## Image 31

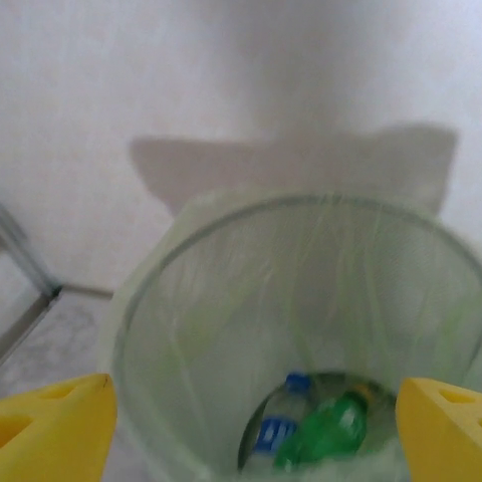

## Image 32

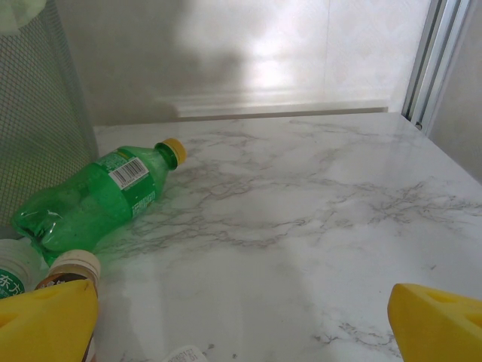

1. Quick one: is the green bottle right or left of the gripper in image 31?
Right
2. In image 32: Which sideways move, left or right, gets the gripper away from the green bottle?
Right
